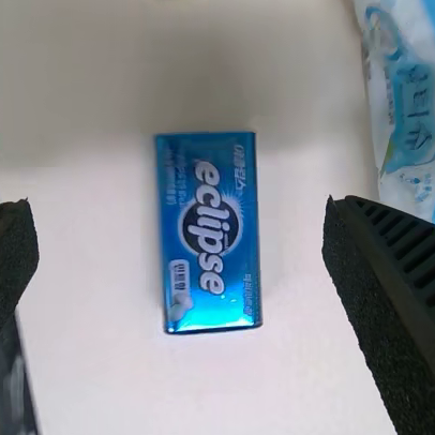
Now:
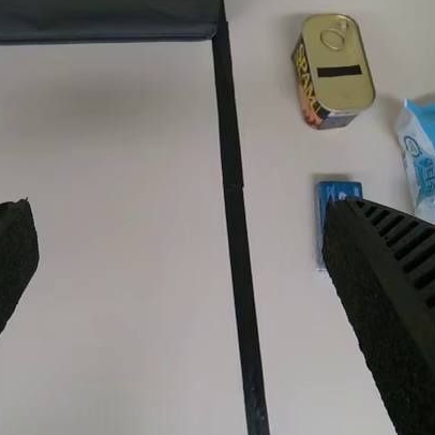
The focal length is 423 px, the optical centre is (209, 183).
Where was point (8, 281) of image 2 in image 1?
on the gripper
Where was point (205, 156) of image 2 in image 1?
out of view
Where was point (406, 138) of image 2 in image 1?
[371, 13]
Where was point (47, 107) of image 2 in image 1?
out of view
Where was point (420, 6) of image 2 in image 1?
out of view
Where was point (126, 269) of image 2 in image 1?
out of view
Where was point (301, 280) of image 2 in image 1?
[132, 339]
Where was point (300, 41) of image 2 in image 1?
out of view
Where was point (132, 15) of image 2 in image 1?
out of view
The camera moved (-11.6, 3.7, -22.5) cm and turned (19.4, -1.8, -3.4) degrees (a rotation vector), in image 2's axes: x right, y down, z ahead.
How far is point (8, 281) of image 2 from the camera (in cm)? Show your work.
Match in image 1: it moves with the camera, so can't triangulate
Estimated depth ≈ 9.9 cm
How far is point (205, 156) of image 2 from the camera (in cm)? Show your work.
Match in image 1: out of view, so can't triangulate
Estimated depth ≈ 40.1 cm
